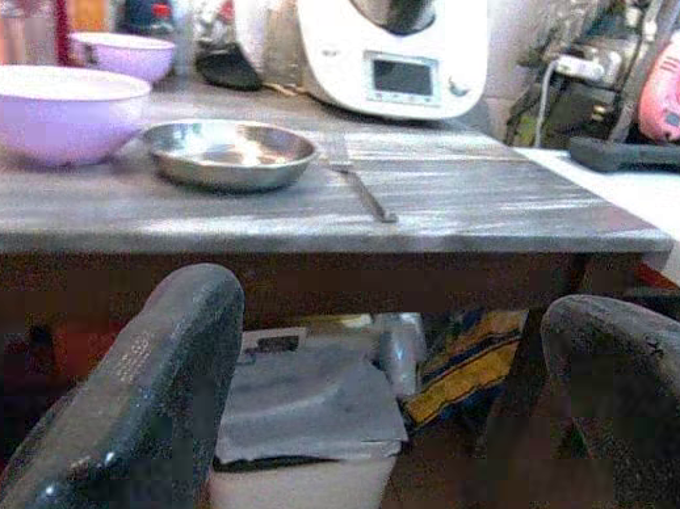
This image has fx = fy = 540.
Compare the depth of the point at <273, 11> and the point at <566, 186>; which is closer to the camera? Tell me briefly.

Going with the point at <566, 186>.

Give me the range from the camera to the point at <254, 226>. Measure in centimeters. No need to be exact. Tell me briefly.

About 39 cm from the camera.

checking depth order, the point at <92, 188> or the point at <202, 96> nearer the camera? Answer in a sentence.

That's the point at <92, 188>.

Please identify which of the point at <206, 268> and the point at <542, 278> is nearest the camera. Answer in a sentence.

The nearer one is the point at <206, 268>.

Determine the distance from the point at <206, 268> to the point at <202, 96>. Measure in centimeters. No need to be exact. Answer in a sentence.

They're about 76 cm apart.

